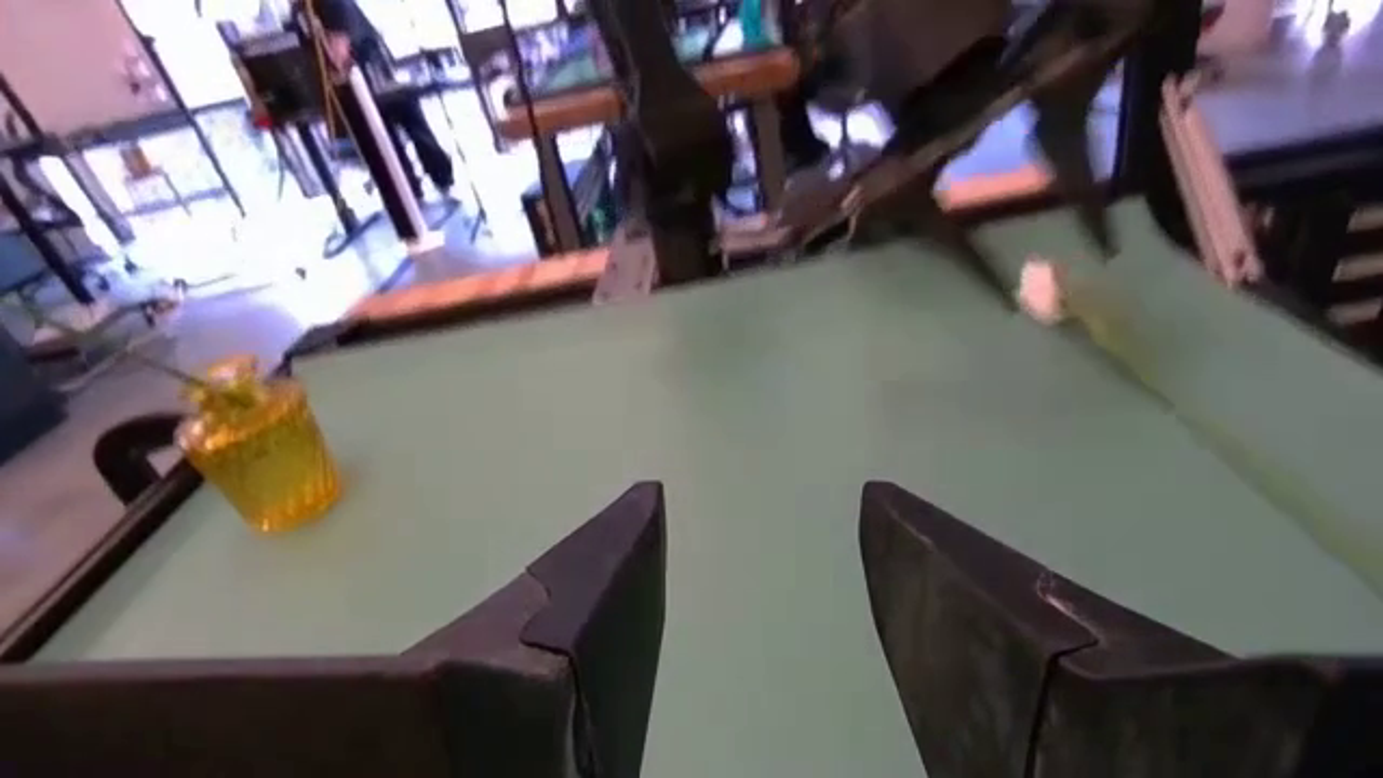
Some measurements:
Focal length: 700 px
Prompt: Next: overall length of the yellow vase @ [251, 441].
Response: 101 millimeters.

